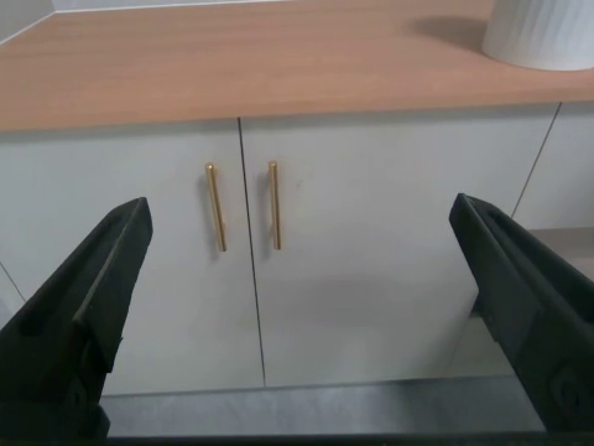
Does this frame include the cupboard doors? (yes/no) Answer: yes
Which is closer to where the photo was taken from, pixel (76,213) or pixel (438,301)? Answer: Pixel (76,213), I think.
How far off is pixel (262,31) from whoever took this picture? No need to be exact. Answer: The depth is 672 mm.
